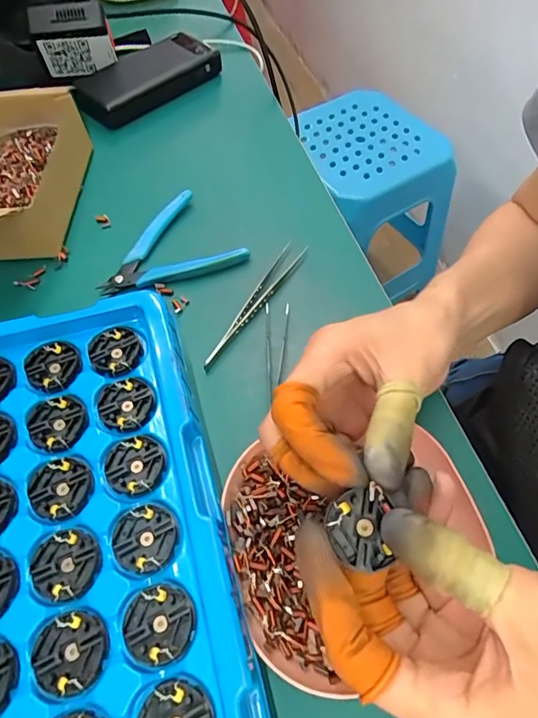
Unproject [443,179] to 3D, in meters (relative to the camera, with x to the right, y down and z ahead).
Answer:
(0.328, -0.338, 0.889)

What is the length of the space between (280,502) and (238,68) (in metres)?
0.48

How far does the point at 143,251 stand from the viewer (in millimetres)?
386

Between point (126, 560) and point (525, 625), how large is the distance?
17.0 centimetres

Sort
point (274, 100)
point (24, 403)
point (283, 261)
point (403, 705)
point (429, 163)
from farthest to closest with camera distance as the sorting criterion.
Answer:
point (429, 163), point (274, 100), point (283, 261), point (24, 403), point (403, 705)

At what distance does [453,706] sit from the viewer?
0.518 ft

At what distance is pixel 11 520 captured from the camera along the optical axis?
247 mm

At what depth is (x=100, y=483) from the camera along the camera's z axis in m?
0.26

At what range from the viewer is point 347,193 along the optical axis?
2.662 ft

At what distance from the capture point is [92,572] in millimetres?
234

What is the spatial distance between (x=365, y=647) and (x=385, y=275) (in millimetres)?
1266

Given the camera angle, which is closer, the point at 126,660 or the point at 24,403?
the point at 126,660

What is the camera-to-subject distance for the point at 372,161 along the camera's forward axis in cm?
85.3

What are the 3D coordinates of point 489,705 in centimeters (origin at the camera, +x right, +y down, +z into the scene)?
(7.0, 10.9, 15.7)

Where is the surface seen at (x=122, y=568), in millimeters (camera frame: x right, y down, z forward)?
(-71, 101, 235)

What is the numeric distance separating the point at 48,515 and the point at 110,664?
0.07 m

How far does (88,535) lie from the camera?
0.24m

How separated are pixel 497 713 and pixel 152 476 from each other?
0.570 ft

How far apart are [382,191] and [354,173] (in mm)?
64

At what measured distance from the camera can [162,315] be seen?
0.937 ft

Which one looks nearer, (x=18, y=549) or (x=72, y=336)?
(x=18, y=549)

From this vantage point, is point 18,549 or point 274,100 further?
point 274,100

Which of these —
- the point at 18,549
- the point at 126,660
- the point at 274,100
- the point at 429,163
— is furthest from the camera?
the point at 429,163
